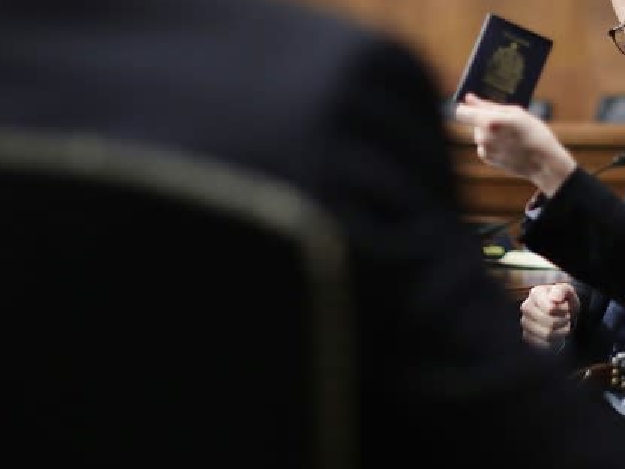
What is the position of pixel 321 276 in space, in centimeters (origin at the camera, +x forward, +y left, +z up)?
(68, 0, -2)

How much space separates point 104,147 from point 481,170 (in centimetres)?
454

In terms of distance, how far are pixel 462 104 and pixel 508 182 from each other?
3.33 m

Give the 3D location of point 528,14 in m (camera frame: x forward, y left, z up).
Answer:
(7.62, -1.17, 1.20)

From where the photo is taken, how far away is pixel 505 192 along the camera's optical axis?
205 inches

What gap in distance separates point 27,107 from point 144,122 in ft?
0.19

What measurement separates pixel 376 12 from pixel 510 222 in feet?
16.5

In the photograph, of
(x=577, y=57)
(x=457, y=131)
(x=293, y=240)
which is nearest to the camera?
(x=293, y=240)

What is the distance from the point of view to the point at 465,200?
0.79 m

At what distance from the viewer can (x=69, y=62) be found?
71 centimetres

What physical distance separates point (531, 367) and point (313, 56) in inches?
8.0

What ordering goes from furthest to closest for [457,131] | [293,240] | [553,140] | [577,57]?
[577,57], [457,131], [553,140], [293,240]

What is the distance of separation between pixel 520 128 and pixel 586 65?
235 inches

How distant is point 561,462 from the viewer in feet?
2.48

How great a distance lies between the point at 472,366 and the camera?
72 cm

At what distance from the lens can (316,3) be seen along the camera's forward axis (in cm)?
79

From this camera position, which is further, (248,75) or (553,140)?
(553,140)

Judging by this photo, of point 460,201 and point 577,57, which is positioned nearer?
point 460,201

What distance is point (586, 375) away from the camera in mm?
2009

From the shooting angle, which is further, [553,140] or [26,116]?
[553,140]

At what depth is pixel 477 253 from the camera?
0.76 meters

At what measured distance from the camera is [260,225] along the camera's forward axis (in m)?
0.68

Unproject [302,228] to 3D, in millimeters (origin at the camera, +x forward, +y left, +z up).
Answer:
(672, 5, 3)
